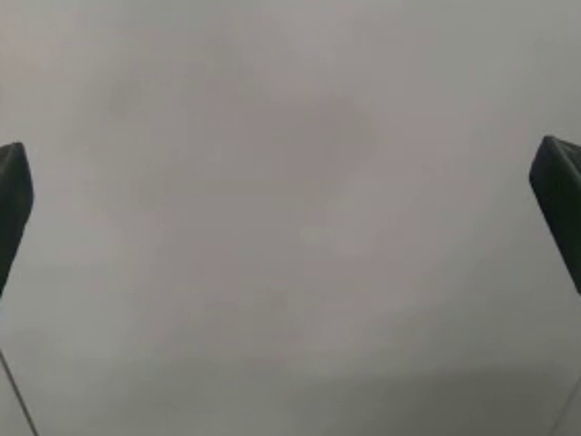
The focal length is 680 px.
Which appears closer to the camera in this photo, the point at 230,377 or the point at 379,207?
the point at 379,207

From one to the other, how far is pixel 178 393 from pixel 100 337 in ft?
0.26

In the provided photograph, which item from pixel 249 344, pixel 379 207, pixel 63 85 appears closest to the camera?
pixel 63 85

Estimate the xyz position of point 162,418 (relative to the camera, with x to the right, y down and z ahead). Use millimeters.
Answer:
(-93, 144, 480)

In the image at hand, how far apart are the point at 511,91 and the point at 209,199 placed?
148 mm

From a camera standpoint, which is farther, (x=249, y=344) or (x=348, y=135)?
(x=249, y=344)

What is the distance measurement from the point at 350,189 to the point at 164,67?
0.366 ft

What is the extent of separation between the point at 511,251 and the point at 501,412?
0.19 meters

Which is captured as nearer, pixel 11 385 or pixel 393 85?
pixel 393 85

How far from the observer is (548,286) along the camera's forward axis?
39.9 cm

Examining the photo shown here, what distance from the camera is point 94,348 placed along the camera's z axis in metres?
0.41

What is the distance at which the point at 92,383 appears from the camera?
44.2 cm

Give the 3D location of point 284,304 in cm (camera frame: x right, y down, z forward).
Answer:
(-0.5, 5.0, 39.6)

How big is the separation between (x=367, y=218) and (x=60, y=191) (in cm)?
15.5

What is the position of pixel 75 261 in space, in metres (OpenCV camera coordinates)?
(-0.118, 0.023, 0.358)

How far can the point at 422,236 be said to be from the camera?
1.186 ft

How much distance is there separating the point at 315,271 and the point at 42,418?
24.0cm

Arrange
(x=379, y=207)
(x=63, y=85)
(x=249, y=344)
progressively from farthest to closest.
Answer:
(x=249, y=344)
(x=379, y=207)
(x=63, y=85)

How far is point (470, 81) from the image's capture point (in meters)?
0.29

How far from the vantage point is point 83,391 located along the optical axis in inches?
17.68

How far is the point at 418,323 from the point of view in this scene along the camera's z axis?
0.42 m

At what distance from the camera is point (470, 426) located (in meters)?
0.52

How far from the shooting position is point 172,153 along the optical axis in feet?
1.02
